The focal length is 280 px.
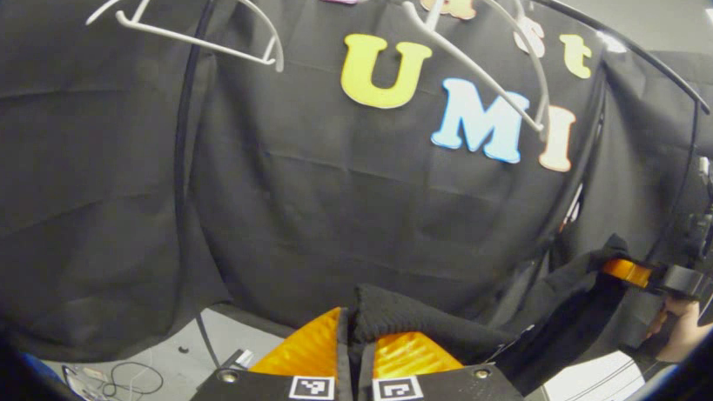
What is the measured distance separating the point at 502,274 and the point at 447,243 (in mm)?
390

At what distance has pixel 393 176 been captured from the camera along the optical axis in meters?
1.037

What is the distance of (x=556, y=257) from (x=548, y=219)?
23.4 cm

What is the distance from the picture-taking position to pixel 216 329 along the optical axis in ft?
3.827

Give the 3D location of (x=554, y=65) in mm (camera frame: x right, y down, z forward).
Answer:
(822, -589, 788)

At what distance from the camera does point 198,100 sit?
0.915m

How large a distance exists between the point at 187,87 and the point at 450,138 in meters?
0.887

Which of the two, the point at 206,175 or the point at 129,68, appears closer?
the point at 129,68

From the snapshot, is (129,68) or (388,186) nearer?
(129,68)

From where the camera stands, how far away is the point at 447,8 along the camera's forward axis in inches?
33.26

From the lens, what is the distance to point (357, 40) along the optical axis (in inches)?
34.75

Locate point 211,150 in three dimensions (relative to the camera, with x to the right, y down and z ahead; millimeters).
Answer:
(-606, -221, 1033)

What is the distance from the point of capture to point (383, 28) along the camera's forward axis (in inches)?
34.58

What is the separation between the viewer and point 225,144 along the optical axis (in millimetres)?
1024

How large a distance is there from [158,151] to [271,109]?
1.573 ft

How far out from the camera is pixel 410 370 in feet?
0.278

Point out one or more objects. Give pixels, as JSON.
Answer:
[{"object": "black knitted garment", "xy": [440, 321]}]
